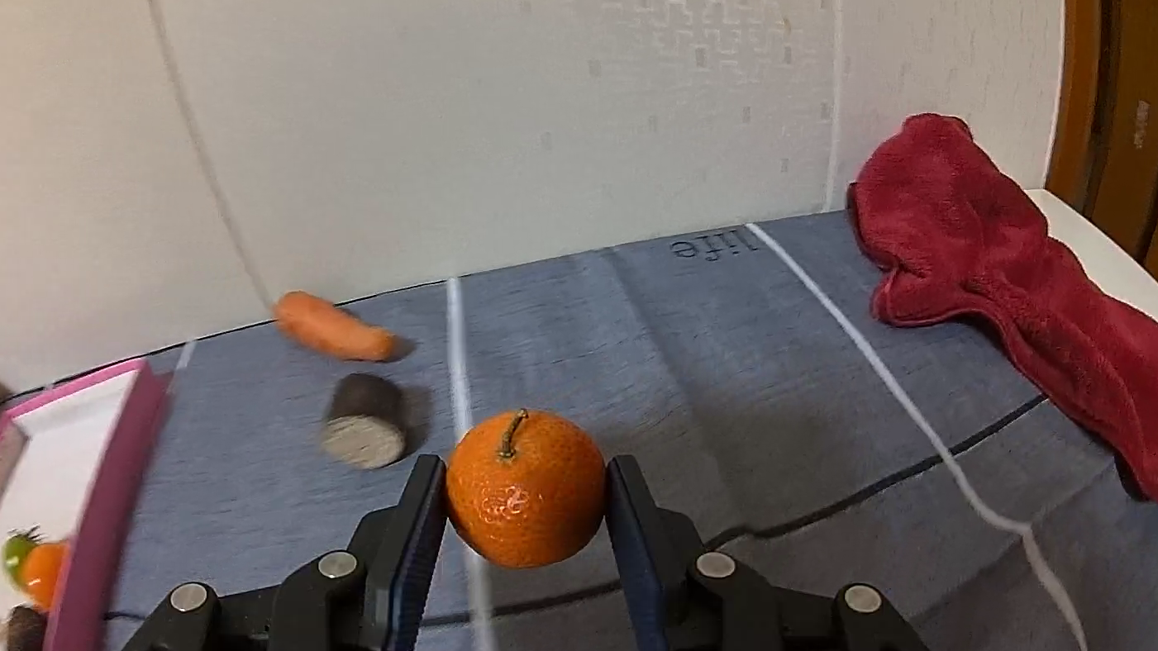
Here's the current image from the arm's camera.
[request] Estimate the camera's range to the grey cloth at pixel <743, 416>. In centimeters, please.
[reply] 19.5 cm
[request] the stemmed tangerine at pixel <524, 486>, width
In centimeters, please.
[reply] 3.5 cm
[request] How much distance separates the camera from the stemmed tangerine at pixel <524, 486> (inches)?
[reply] 4.0 in
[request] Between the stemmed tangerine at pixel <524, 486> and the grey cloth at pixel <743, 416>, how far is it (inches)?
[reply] 5.1 in
